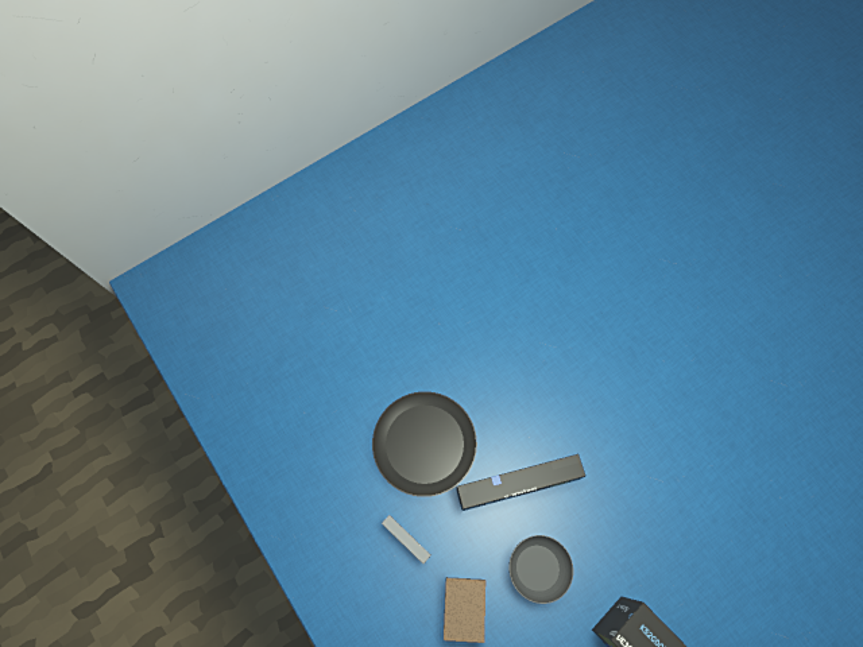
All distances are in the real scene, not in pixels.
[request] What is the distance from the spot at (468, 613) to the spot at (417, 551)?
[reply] 0.09 m.
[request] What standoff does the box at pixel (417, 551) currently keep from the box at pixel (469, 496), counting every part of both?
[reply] 0.07 m.
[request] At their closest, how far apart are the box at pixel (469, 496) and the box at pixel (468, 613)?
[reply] 0.08 m.
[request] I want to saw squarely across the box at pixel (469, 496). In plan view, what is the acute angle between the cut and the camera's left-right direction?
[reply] 78°.
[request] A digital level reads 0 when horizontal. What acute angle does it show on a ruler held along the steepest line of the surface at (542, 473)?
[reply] 0°.
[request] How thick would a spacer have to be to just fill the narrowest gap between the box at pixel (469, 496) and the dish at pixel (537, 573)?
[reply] 0.05 m.
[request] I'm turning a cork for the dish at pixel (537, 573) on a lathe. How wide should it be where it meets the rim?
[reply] 0.07 m.
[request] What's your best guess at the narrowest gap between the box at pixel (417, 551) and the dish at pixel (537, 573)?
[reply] 0.09 m.
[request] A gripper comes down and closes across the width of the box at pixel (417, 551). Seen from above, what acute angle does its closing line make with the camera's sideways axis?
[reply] 45°.
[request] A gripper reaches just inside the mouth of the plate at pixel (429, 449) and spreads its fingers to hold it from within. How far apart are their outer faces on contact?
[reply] 0.13 m.
